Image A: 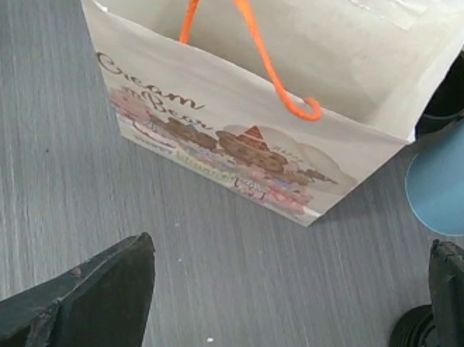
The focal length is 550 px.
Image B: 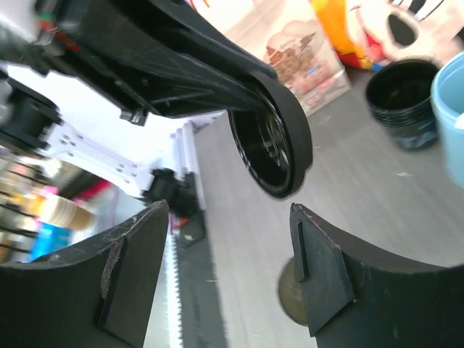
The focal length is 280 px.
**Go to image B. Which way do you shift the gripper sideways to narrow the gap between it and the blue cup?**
Right

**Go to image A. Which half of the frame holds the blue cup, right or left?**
Right

